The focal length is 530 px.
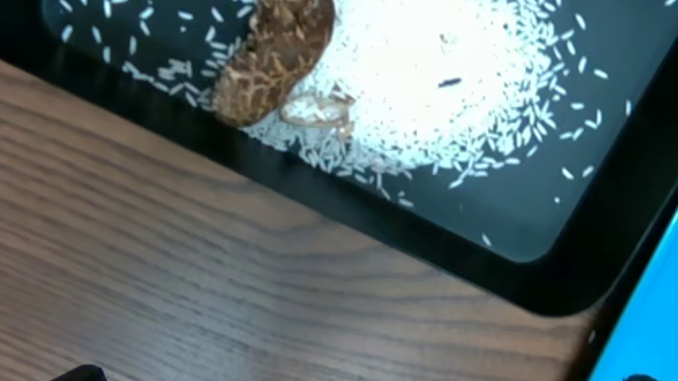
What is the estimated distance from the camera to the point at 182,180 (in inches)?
9.51

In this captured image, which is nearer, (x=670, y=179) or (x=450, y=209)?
(x=670, y=179)

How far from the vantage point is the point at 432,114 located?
23.1 cm

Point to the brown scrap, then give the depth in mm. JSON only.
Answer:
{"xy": [276, 47], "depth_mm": 201}

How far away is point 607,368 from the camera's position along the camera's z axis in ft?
0.844

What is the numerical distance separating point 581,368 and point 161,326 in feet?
0.694

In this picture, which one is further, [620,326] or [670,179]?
[620,326]

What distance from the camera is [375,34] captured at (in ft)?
0.735

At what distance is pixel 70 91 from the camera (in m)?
0.210

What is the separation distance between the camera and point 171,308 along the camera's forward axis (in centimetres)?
25.4

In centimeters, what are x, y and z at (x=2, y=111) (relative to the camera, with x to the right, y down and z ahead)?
(-14.6, -3.4, 23.6)

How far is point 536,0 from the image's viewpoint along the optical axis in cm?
22.2

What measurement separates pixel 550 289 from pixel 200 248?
0.531 feet

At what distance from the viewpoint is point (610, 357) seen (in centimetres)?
25.6

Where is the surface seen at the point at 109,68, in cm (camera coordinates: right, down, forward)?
(-9.6, -5.1, 22.8)

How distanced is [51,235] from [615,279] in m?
0.251

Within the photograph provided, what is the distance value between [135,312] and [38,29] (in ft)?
0.428
